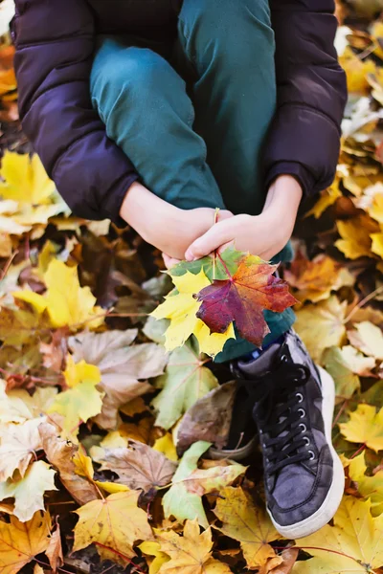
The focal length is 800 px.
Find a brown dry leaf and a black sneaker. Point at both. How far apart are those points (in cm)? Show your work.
Brown dry leaf: pixel (119, 367), depth: about 95.8 cm
Black sneaker: pixel (295, 435), depth: about 87.8 cm
Difference in the image plane: about 21.3 cm
Depth difference = 95.8 - 87.8 = 8.0 cm
Total distance = sqrt(difference in the image plane^2 + depth difference^2) = sqrt(21.3^2 + 8.0^2) = 22.8 cm
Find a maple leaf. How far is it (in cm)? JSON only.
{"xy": [244, 300], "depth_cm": 76.1}
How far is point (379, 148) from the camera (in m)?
1.123
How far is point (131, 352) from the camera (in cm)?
96.9
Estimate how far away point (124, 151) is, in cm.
85.6
